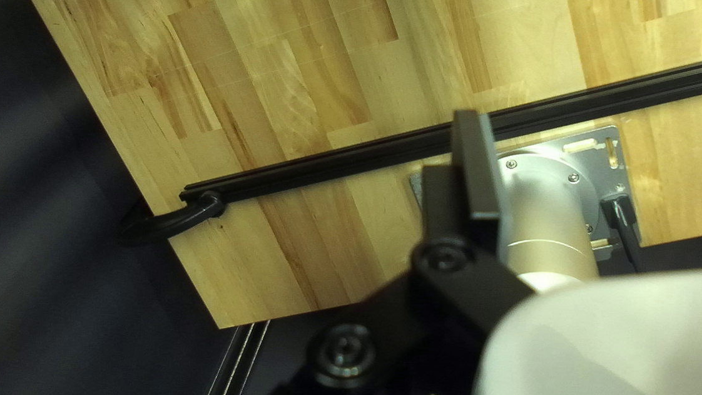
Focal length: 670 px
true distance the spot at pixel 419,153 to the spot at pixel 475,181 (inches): 18.3
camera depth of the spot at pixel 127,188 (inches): 31.2
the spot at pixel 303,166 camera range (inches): 23.8
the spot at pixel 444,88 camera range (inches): 21.7
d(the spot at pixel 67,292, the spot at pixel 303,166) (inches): 11.2
